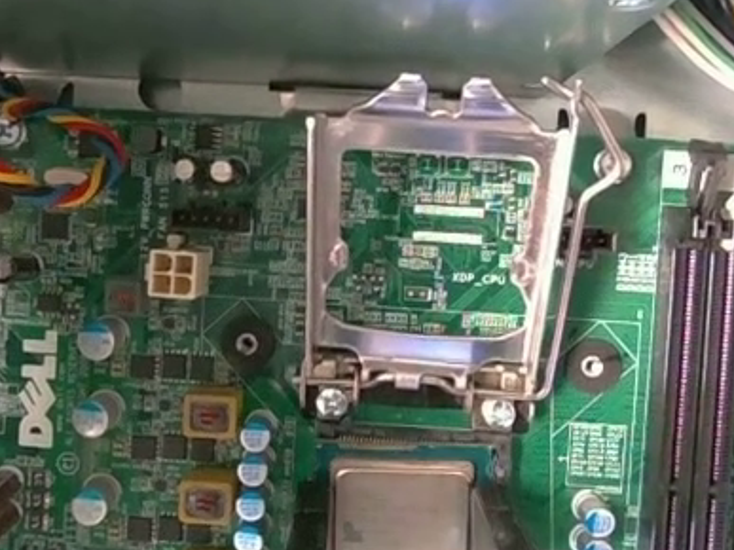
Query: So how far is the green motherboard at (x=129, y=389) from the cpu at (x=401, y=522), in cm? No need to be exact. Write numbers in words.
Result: seven centimetres
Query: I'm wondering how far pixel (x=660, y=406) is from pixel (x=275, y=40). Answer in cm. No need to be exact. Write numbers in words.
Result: eleven centimetres
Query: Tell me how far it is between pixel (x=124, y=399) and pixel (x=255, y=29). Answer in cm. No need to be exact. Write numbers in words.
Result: nine centimetres
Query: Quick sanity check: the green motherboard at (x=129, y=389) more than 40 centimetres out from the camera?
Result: no
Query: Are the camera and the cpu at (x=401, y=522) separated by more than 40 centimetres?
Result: no
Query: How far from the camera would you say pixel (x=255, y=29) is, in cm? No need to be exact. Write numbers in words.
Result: twelve centimetres
